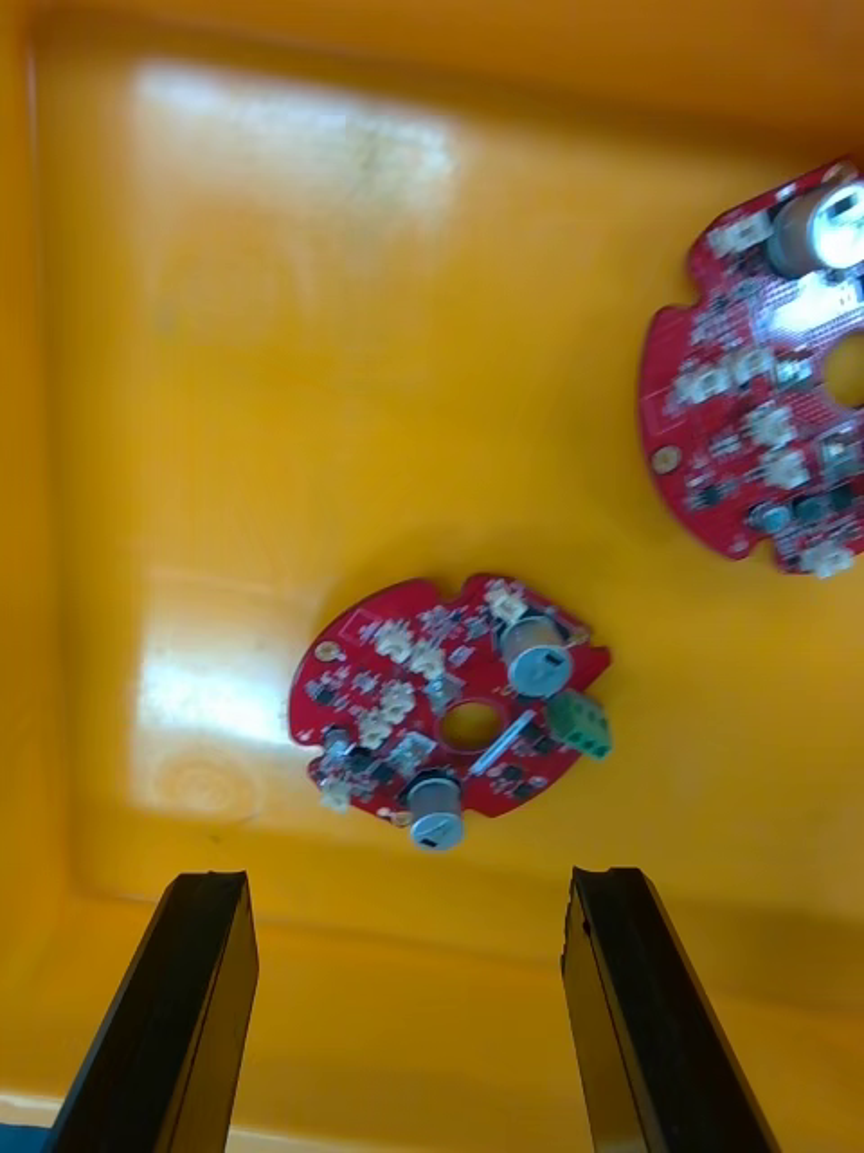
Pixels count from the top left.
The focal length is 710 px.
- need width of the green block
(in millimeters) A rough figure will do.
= 20
